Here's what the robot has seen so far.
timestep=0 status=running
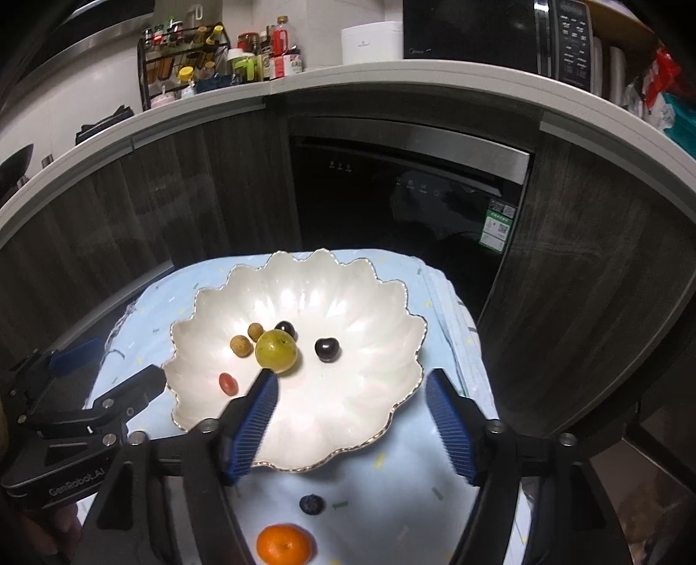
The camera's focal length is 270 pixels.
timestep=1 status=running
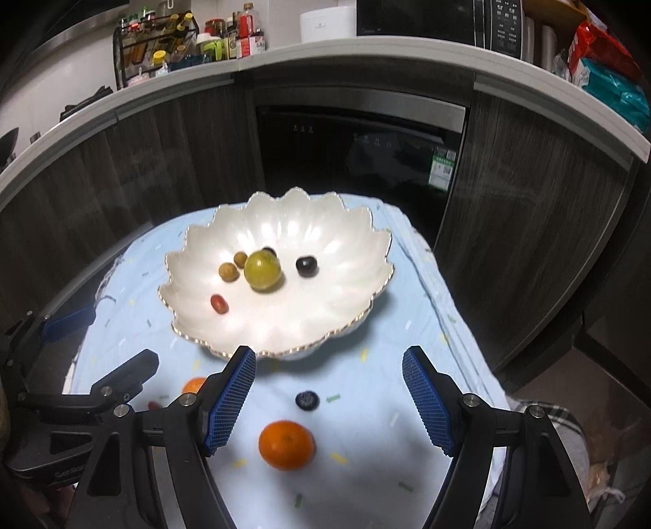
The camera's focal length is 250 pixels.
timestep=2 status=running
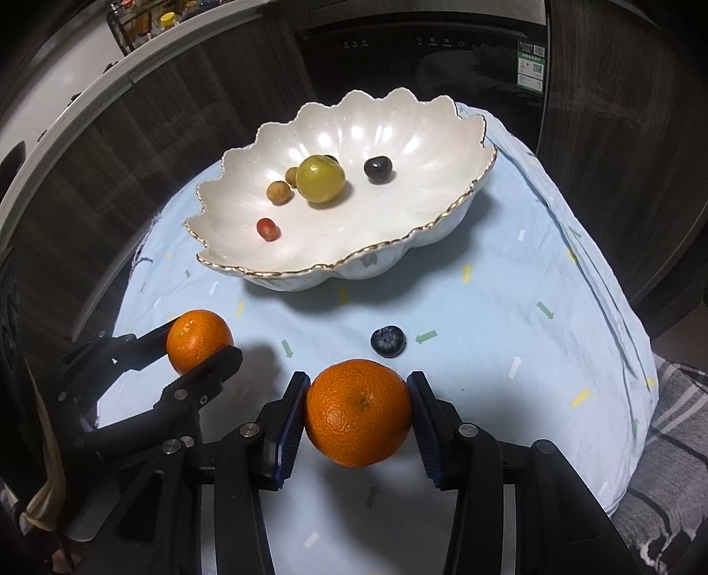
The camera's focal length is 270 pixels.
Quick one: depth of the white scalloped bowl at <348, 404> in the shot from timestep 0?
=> 262 millimetres.
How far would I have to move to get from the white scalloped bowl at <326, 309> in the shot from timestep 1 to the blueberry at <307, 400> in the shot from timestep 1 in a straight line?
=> 111 millimetres.
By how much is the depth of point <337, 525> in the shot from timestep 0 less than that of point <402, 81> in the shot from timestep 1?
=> 161 millimetres.
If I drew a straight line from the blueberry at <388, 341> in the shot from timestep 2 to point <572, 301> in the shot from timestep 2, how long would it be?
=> 141 millimetres.
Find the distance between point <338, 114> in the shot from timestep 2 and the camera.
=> 282 millimetres.
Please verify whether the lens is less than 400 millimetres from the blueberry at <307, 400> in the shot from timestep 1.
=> Yes.
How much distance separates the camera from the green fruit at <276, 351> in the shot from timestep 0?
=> 270 millimetres.
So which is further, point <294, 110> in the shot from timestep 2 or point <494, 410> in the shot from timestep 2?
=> Point <294, 110> in the shot from timestep 2.
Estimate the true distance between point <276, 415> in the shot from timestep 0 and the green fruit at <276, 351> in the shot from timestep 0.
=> 69 millimetres.
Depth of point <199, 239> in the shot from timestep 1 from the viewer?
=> 330 millimetres.
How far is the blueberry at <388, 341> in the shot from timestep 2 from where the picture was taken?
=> 171 millimetres.
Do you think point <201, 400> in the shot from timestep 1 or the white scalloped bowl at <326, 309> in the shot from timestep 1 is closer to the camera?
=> Point <201, 400> in the shot from timestep 1.
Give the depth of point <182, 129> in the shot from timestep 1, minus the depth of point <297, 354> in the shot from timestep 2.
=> 311 millimetres.
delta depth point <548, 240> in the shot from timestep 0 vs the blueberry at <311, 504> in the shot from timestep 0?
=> 129 millimetres.
